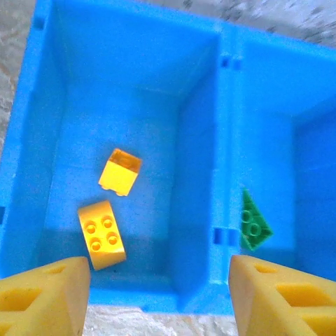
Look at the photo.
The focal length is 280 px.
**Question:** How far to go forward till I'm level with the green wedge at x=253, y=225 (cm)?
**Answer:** 16.6 cm forward.

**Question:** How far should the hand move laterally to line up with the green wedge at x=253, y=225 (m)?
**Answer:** 0.100 m to the right.

